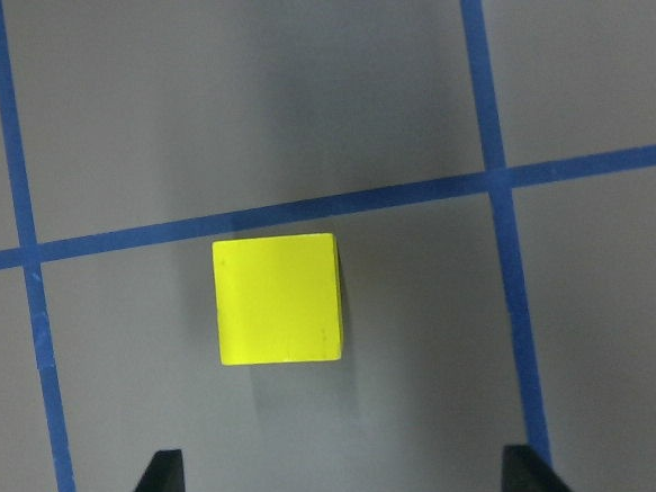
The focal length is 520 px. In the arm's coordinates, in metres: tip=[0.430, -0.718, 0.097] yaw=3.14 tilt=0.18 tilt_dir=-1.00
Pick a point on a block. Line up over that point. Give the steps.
Block: at (277, 282)
Going straight down, the gripper lands at: (345, 396)
Gap right in the image ≈ -0.025 m
Gap up in the image ≈ 0.056 m
Image right, in the arm's axes = (cos(yaw), sin(yaw)) = (cos(3.14), sin(3.14)) = (-1.000, 0.002)
Image up, in the arm's axes = (-sin(yaw), cos(yaw)) = (-0.002, -1.000)
Move = gap right · image right + gap up · image up = -0.025 · (-1.000, 0.002) + 0.056 · (-0.002, -1.000) = (0.025, -0.056) m
Target = tip + move = (0.430, -0.718) + (0.025, -0.056) = (0.455, -0.774) m
Distance to move = √(0.025² + (-0.056)²) = 0.061 m
Lined up to begin with (within 0.02 m)? 0.061 ≥ 0.02, so no
